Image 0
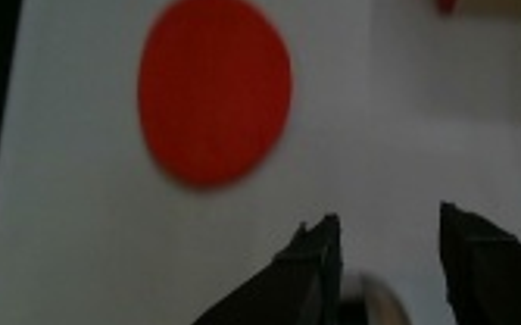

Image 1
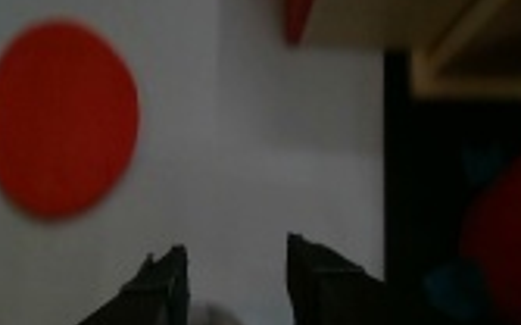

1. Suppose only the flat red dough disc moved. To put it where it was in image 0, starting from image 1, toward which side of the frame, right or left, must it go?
right
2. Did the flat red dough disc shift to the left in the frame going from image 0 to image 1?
yes
